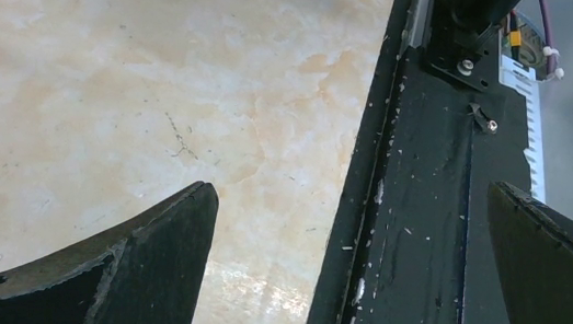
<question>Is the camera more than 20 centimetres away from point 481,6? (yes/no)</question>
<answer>Yes</answer>
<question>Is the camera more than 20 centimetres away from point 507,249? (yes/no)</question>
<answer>No</answer>
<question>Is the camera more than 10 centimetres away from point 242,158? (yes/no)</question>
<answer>Yes</answer>
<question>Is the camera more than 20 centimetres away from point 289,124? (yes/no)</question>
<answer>Yes</answer>
